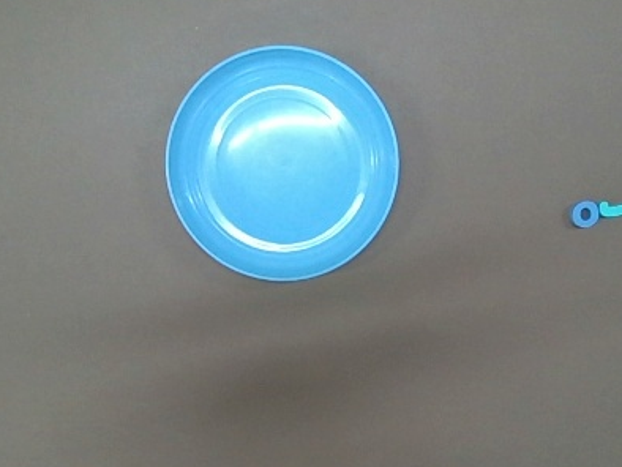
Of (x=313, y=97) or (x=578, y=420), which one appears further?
(x=578, y=420)

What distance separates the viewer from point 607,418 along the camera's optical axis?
0.58m

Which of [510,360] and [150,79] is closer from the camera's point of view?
[150,79]

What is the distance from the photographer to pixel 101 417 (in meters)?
0.57

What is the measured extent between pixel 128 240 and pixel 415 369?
290mm

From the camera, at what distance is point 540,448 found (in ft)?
1.92

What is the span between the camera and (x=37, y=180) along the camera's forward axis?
539 millimetres

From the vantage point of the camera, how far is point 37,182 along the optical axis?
0.54 meters

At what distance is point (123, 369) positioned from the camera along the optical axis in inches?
22.09

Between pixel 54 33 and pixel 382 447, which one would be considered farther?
pixel 382 447

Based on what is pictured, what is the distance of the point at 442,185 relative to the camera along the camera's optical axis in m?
0.55

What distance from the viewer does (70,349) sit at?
557mm

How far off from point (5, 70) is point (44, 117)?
0.05 meters

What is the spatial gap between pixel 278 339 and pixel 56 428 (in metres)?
0.23

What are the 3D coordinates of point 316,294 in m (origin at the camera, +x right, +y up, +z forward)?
(0.005, -0.056, 0.560)

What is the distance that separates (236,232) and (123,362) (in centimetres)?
16.1

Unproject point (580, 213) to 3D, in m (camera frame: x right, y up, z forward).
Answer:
(0.246, 0.018, 0.557)

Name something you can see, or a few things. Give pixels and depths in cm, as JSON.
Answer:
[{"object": "blue plate", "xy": [283, 163], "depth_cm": 54.1}]
